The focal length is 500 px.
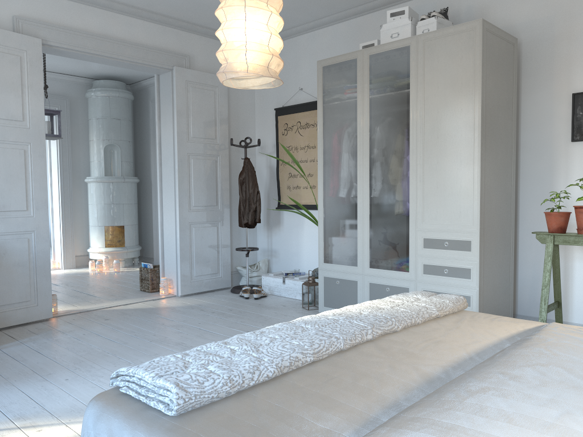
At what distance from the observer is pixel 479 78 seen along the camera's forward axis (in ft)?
10.9

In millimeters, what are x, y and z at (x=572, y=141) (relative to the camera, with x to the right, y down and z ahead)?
(2018, -617, 3626)

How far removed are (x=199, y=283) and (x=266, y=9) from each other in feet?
11.6

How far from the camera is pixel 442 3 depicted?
4.26m

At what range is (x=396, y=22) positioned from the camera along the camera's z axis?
389cm

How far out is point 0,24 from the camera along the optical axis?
401cm

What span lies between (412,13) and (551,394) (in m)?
3.55

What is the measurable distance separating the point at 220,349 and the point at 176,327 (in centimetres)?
271

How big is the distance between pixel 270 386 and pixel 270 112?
4.82 metres

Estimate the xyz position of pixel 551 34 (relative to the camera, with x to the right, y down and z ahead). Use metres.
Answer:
(1.90, -1.41, 3.68)

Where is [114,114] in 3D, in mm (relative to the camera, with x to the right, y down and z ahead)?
(-2555, -1644, 7295)

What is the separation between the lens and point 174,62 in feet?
16.8

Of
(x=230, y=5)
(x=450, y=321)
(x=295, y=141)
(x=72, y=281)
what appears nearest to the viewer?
(x=450, y=321)

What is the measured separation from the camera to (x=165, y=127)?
17.2 ft

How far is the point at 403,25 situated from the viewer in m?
3.85

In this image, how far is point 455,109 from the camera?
345 cm

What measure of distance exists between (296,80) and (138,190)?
3789 mm

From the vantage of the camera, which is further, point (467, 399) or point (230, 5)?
point (230, 5)

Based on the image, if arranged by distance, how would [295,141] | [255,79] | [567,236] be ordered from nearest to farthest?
[255,79], [567,236], [295,141]

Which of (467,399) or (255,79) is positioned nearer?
(467,399)

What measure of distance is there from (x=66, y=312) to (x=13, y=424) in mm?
2355

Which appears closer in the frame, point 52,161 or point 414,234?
point 414,234

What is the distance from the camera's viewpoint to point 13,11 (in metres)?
4.07
